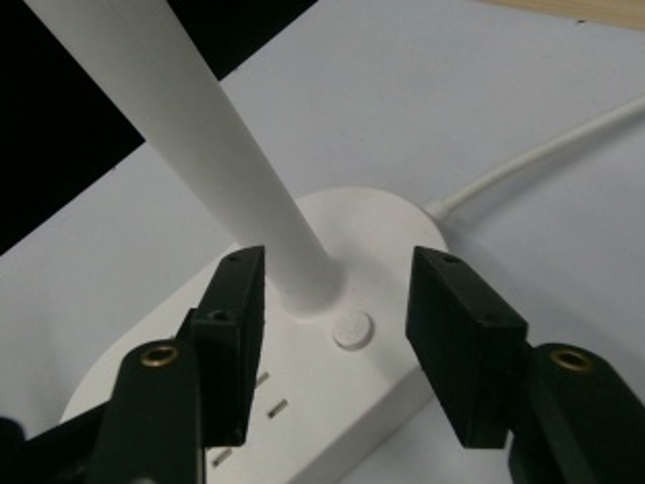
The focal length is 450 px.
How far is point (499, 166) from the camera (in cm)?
19.7
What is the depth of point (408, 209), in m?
0.180
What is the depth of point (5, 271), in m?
0.334
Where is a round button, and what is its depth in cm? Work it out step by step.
Position in the image: (352, 329)
Opposite edges: (331, 329), (371, 329)
Size in pixels = 371 - 331 = 40 px
Actual size ≈ 1.4 cm
Distance = focal length × actual size / size in pixels = 450 × 1.4 / 40 = 15.8 cm
